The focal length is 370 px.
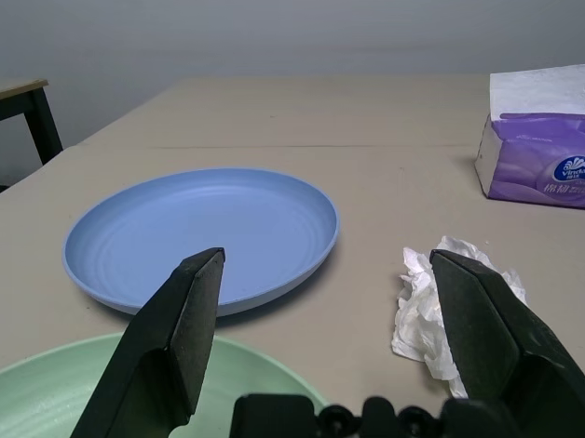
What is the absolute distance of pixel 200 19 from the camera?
1227 millimetres

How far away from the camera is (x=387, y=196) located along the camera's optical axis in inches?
13.62

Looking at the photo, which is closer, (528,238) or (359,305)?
(359,305)

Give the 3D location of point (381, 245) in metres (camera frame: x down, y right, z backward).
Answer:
(0.021, 0.068, -0.275)

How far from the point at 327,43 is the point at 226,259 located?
1161 mm

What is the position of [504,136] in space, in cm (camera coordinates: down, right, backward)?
(-7.3, 18.7, -31.6)

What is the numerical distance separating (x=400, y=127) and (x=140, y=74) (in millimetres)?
1163

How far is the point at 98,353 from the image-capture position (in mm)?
178

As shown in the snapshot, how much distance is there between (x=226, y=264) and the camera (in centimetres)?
24.9

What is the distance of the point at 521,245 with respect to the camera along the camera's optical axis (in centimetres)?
27.0

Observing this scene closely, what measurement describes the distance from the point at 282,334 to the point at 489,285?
0.433 ft

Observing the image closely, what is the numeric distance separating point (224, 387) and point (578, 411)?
14.4 centimetres

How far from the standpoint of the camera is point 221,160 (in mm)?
443

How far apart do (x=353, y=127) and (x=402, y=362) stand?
0.429m

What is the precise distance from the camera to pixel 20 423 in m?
0.156

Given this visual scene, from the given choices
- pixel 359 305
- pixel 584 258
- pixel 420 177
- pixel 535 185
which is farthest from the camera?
pixel 420 177

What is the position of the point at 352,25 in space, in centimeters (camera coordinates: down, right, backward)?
(-63.4, 19.7, -117.9)

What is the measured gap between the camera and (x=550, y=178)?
0.308 metres

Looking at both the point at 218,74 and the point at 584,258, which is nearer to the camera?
the point at 584,258

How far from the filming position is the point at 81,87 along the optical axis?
1.404 m

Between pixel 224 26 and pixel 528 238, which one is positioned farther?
pixel 224 26

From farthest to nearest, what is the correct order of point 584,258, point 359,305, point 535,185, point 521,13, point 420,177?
point 521,13 > point 420,177 > point 535,185 > point 584,258 > point 359,305

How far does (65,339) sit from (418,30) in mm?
1298
